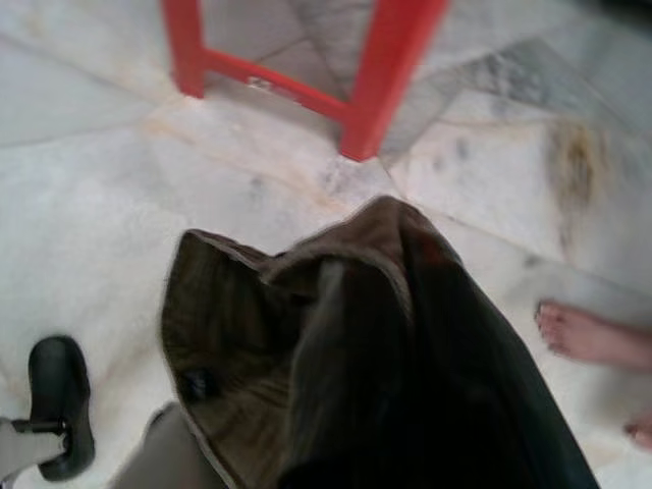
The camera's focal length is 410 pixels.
1. farther from camera: the spot at (125, 312) than the spot at (522, 162)? (yes/no)
No.
2. Please verify whether the lens is less than 0.4 m from the spot at (174, 93). (yes/no)
No.
3. Is the spot at (434, 57) nearer to the camera than the spot at (38, 328), or the other way round? Tell me briefly.
The closer one is the spot at (38, 328).
4. The spot at (352, 202) — depth? Tell me briefly.
Maybe 0.666 m.
5. what is distance between the spot at (429, 176) and the spot at (434, 57)
Tell me briefly.
Around 0.213 m, point to point.
